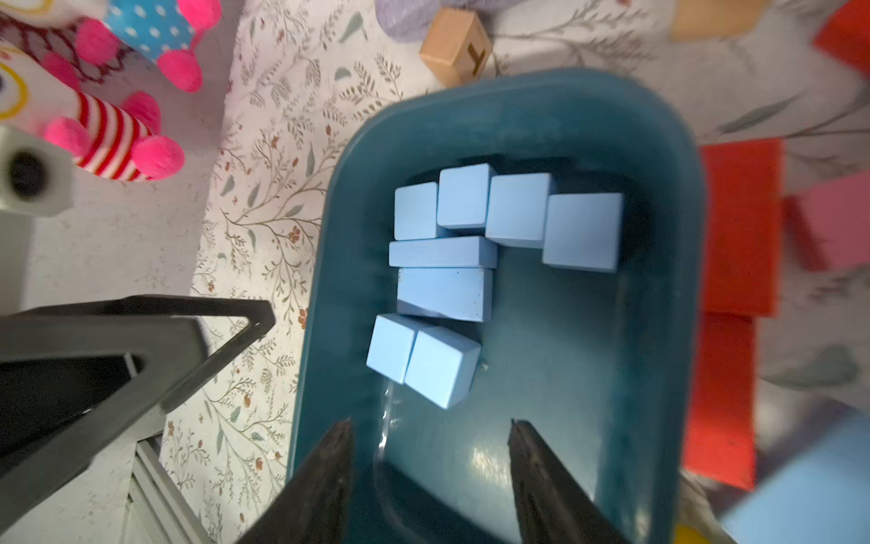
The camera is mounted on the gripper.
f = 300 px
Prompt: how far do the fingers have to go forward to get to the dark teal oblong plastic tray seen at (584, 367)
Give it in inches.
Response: 2.2 in.

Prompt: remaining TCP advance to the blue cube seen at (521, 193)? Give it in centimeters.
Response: 8.5 cm.

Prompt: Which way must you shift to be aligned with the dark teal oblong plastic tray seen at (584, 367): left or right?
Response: Right.

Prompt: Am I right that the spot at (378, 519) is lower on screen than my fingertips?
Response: Yes.

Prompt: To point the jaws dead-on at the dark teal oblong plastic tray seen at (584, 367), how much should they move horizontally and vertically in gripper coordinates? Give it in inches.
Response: 3.0 in right and 1.0 in down.

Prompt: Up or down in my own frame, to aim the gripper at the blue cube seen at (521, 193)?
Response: Up.

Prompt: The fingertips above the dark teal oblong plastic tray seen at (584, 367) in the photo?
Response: No.

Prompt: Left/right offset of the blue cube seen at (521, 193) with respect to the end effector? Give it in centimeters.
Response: 4.2 cm right.

